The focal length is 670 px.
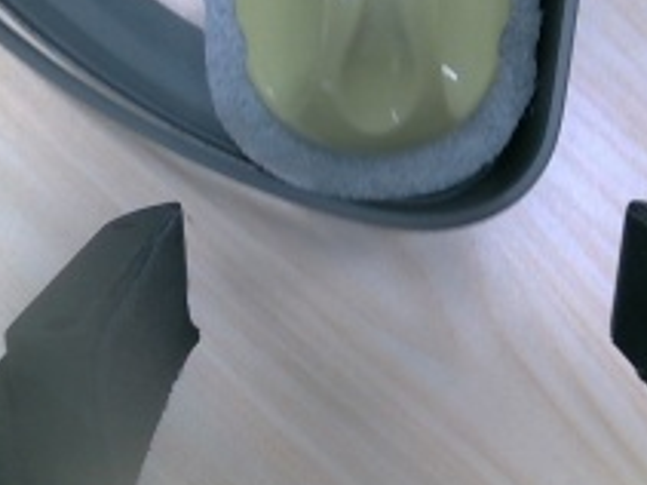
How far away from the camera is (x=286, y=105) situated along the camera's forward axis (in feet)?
0.476

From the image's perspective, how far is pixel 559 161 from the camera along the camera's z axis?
184 mm

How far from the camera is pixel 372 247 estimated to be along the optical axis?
0.188 meters

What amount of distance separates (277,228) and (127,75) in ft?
0.191

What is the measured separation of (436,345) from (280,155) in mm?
76

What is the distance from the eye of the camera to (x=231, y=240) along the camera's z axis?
189 mm

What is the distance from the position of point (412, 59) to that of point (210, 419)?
0.391 feet

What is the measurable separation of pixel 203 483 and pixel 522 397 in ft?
0.318

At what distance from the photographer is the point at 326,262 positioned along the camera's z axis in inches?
7.45

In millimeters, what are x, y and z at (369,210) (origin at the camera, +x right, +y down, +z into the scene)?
(11, -8, 155)

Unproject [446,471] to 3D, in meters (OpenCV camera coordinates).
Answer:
(0.036, 0.067, 0.200)

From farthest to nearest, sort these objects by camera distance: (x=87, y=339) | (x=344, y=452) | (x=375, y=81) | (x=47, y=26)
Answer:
(x=344, y=452)
(x=47, y=26)
(x=375, y=81)
(x=87, y=339)

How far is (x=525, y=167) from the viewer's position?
0.141m

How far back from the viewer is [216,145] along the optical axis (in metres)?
0.180

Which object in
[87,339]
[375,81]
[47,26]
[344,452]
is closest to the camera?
[87,339]

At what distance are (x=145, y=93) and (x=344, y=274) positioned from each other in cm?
7.4

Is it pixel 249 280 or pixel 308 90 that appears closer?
pixel 308 90

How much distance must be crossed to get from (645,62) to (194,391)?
0.515ft

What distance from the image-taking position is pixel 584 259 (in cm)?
18.8

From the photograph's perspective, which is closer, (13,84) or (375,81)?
(375,81)

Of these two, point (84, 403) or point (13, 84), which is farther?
point (13, 84)

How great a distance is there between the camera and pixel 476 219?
0.145m

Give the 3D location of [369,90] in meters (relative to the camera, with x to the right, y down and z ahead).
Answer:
(0.010, -0.032, 0.140)
